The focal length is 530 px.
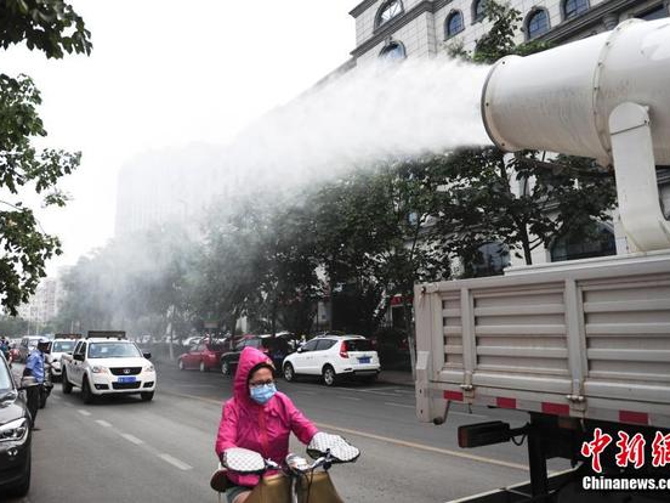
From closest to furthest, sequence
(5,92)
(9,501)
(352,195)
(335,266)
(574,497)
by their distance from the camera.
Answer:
(574,497)
(9,501)
(5,92)
(352,195)
(335,266)

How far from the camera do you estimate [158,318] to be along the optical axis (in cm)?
4888

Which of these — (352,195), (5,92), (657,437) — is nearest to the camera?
(657,437)

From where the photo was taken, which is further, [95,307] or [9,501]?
[95,307]

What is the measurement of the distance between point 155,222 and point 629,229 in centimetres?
3492

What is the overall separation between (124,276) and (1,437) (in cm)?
3903

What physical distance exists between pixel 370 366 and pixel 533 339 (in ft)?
48.7

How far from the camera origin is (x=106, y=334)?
18.3 m

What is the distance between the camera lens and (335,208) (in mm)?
19125

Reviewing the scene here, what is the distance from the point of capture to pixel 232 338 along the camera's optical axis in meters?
26.8

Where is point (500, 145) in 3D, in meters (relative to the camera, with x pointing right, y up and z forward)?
(1.32, 0.85, 4.22)

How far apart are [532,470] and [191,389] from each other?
575 inches

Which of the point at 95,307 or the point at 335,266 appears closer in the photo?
the point at 335,266

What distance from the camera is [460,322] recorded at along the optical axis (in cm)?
345

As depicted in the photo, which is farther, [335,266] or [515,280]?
[335,266]

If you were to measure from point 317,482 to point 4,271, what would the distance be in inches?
333

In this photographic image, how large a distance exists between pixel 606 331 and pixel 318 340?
16353 mm

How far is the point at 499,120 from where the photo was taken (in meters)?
4.06

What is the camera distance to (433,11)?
1075 inches

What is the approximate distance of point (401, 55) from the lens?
28149 millimetres

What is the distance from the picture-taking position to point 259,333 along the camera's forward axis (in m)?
33.2

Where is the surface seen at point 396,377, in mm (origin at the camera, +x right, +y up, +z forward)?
(2315, -4751, 20026)

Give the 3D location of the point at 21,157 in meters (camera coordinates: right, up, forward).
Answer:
(-5.65, 1.69, 9.54)
